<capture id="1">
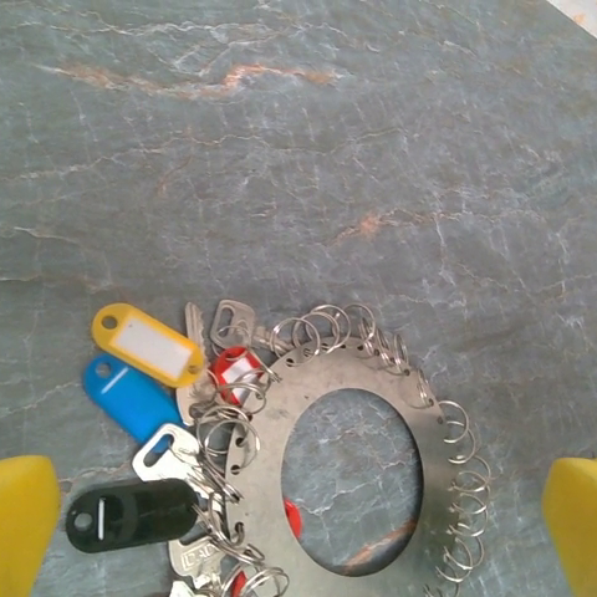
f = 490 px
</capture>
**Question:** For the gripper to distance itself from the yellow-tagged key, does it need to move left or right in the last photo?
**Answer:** right

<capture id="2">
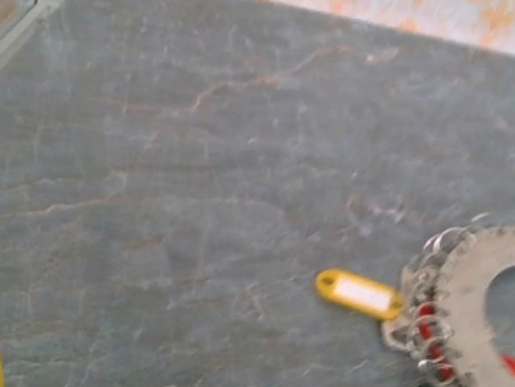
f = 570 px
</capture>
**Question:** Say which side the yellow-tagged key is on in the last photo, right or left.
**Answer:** right

